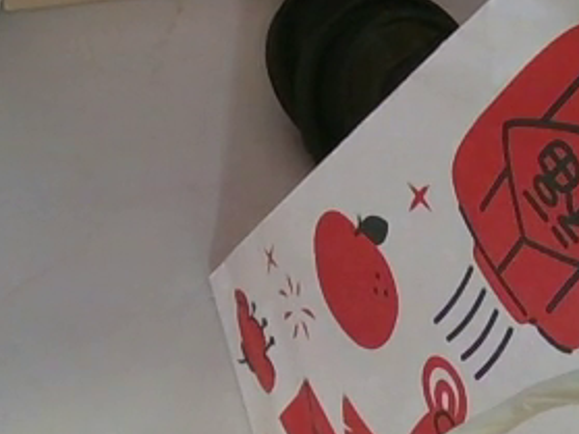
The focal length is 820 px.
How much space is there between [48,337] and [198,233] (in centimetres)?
6.7

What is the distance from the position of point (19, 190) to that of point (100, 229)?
0.100ft

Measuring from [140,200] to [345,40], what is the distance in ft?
0.34

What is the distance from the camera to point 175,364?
299mm

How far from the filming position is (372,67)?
327mm

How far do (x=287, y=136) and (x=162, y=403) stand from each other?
0.12 meters

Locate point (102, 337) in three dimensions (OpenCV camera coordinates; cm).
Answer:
(-6.5, 4.3, 29.3)

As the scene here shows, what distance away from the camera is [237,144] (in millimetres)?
335

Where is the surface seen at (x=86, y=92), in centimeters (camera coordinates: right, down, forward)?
(-7.6, -4.6, 32.0)

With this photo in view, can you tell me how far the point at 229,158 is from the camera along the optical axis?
33.2cm

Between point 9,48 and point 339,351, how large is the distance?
173mm

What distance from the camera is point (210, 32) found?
1.140ft

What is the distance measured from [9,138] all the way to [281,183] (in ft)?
0.34

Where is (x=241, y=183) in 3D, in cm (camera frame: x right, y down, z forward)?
(-1.8, -1.3, 33.1)

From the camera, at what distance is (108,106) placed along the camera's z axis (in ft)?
1.06

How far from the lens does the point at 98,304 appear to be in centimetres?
29.7

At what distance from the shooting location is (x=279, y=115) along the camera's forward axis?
347 millimetres

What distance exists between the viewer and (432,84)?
193 millimetres
